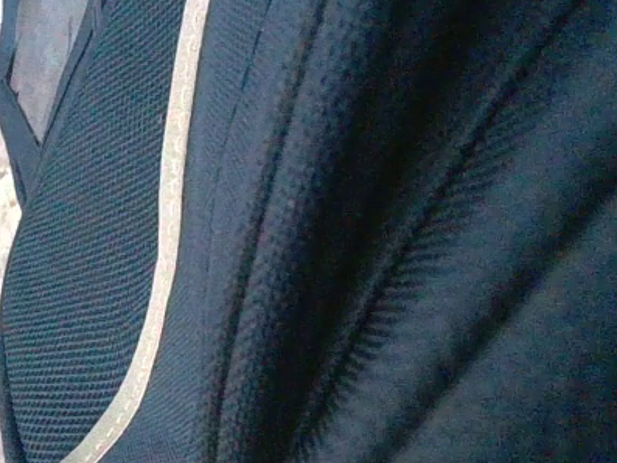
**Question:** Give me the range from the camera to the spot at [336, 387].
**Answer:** 65 mm

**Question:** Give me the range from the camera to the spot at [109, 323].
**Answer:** 168 mm

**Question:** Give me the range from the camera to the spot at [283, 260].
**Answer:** 65 mm

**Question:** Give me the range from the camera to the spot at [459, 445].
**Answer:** 56 mm

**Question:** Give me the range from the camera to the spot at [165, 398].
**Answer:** 142 mm

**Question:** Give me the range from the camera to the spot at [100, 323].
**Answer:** 170 mm

